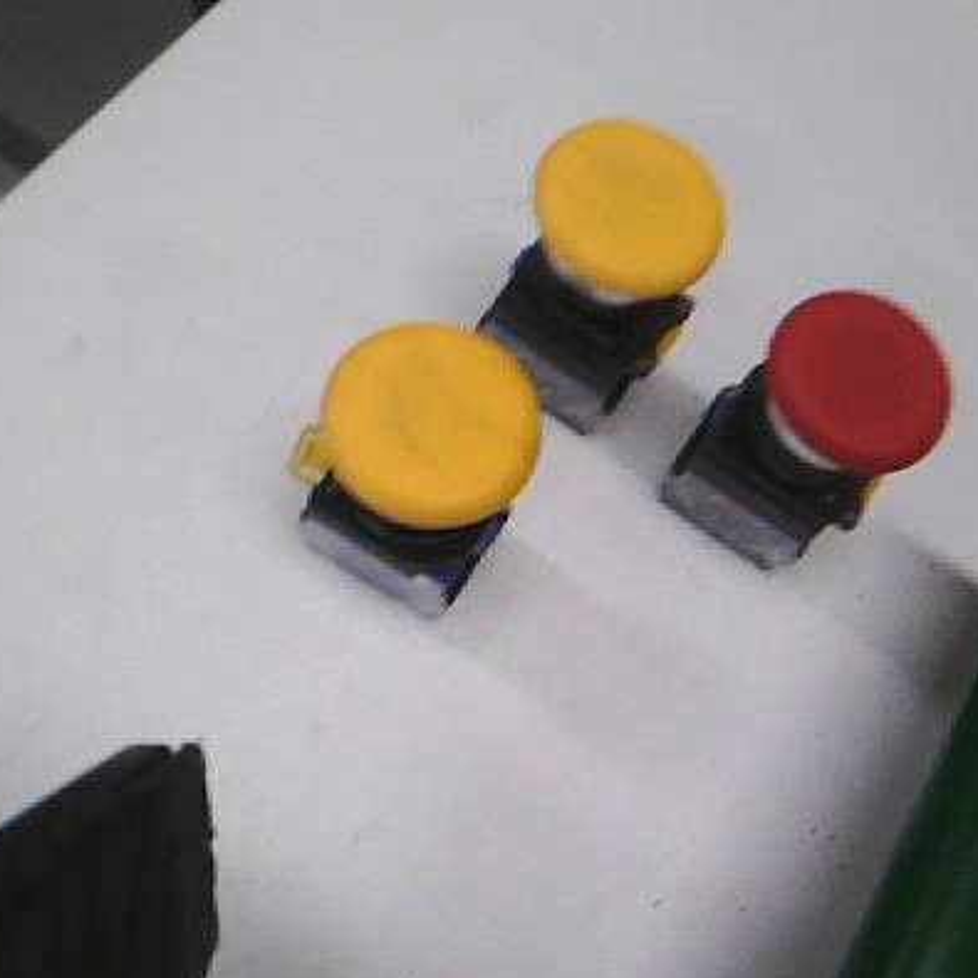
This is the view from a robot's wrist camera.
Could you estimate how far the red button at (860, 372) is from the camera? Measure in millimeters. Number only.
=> 237
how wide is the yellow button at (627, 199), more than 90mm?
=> No
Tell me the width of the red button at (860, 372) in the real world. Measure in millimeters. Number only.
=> 38
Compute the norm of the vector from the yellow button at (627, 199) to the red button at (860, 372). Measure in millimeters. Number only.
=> 56
